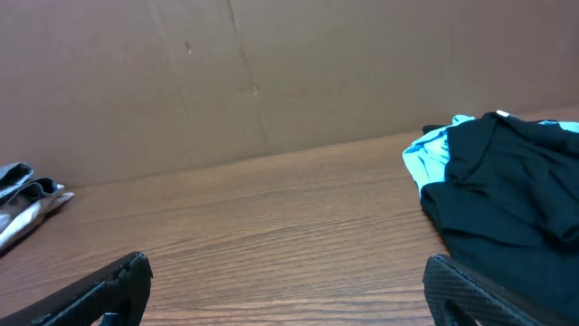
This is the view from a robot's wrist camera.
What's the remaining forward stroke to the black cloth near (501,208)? 0.201 m
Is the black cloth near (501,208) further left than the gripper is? no
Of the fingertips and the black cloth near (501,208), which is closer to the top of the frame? the black cloth near (501,208)
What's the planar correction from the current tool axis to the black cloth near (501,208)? 0.236 m right, then 0.109 m down
